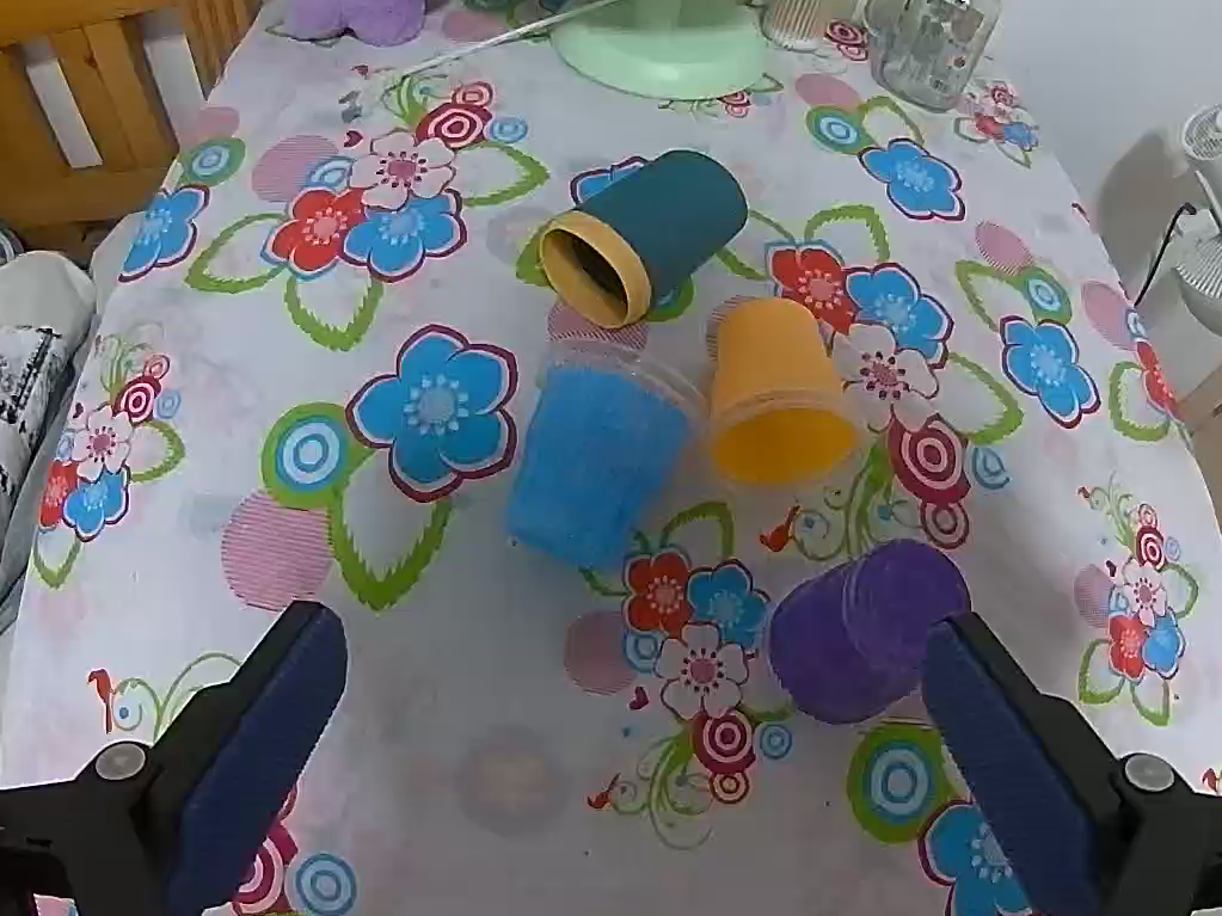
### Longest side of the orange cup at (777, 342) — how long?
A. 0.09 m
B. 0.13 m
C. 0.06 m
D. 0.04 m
A

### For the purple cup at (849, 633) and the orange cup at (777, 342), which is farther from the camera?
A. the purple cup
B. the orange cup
B

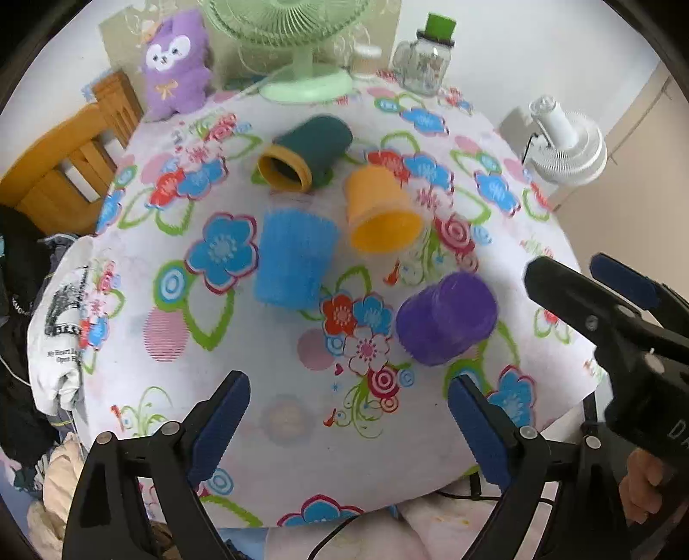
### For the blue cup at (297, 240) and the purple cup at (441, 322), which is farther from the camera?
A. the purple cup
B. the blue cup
B

